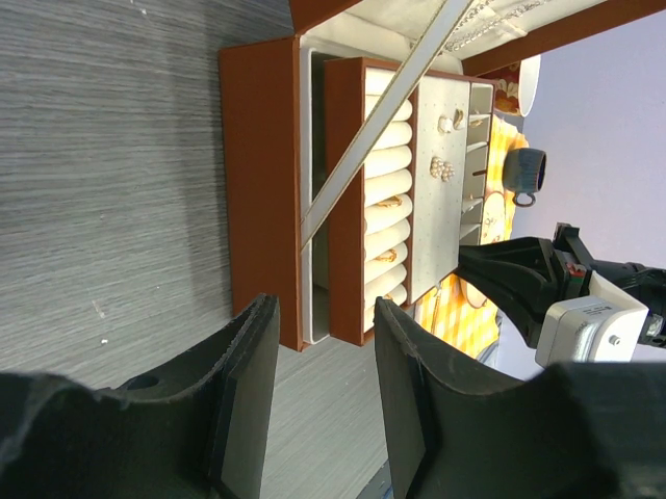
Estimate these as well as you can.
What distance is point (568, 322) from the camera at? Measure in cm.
The depth is 22.0 cm.
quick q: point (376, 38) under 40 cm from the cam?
Yep
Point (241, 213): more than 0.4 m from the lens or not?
Nope
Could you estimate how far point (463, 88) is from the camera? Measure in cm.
About 29.4 cm.
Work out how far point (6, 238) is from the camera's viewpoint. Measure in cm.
About 16.4 cm from the camera.
